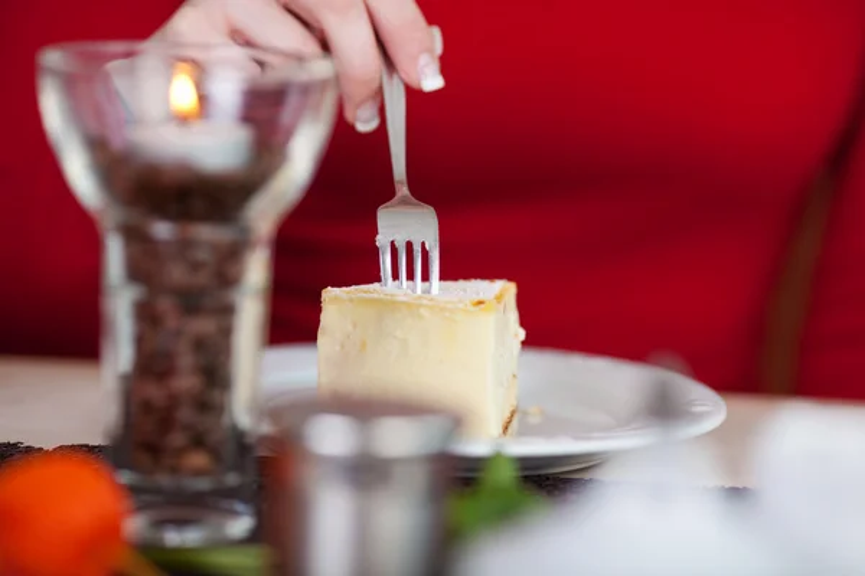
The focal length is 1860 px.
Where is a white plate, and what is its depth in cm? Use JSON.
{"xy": [561, 405], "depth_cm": 80.3}
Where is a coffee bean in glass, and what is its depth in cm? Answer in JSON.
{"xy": [186, 254], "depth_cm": 53.6}
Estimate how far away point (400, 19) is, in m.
0.785
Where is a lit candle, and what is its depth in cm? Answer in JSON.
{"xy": [192, 133], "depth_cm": 53.9}
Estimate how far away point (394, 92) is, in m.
0.810
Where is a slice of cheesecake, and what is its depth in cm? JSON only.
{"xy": [426, 349], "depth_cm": 71.7}
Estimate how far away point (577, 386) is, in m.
0.820
